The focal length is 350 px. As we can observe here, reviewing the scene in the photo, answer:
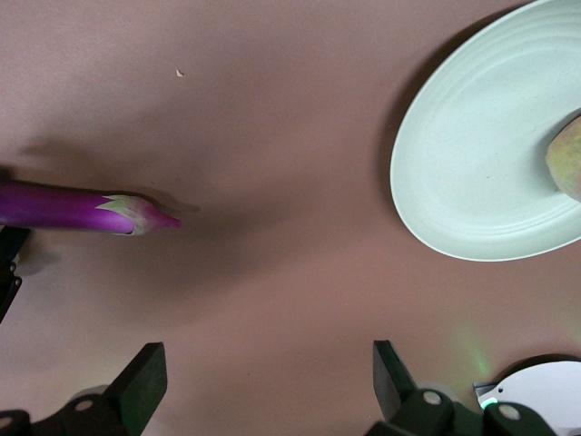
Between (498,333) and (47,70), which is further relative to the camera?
(498,333)

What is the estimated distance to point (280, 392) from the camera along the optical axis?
1.731 ft

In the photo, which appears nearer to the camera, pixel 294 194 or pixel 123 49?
pixel 123 49

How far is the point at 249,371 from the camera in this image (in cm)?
49.6

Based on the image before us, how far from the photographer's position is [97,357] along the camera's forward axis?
0.483 metres

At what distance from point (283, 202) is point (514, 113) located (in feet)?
0.664

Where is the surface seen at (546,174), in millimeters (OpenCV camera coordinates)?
(221, -39, 304)

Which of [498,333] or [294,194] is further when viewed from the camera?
[498,333]

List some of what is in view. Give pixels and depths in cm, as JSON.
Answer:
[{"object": "mottled fruit", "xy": [568, 159], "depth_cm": 26.1}]

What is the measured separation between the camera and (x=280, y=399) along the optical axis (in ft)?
1.765

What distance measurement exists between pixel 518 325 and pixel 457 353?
8.4 cm

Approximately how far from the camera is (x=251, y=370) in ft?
1.620

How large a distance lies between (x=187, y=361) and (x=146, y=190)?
0.895 ft

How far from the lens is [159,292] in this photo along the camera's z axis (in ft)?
1.327

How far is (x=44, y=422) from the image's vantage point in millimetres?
104

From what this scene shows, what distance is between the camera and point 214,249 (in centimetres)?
36.5

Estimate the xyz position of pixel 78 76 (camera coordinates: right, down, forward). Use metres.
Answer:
(-0.164, -0.110, 0.267)

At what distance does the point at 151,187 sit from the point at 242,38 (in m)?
0.156
